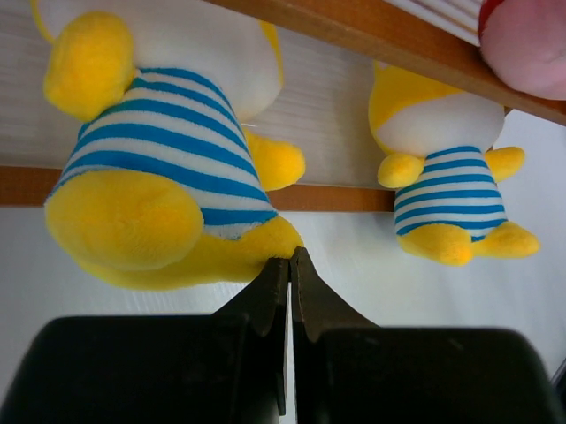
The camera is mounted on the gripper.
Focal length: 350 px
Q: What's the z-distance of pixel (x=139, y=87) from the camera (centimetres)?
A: around 12.8 cm
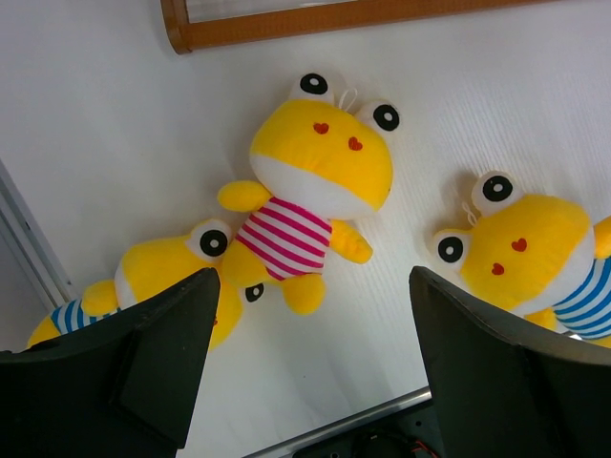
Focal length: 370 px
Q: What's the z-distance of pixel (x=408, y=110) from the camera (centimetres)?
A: around 35.6 cm
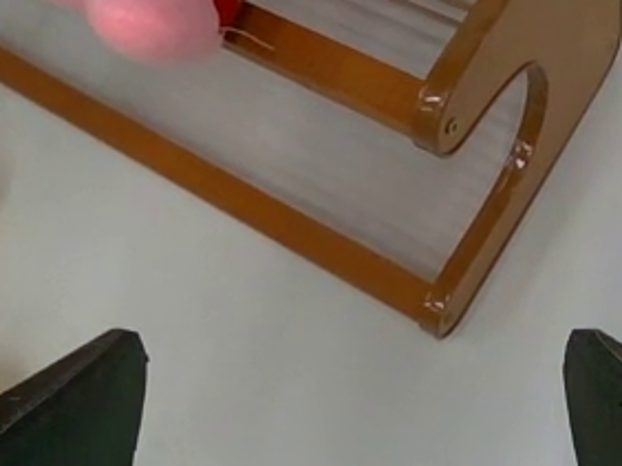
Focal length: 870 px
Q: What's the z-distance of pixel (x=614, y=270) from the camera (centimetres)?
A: around 42.4 cm
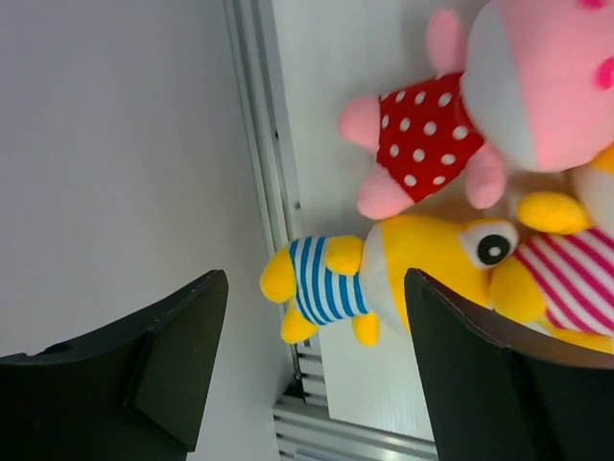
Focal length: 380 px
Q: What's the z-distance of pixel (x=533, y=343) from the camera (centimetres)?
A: around 7.6 cm
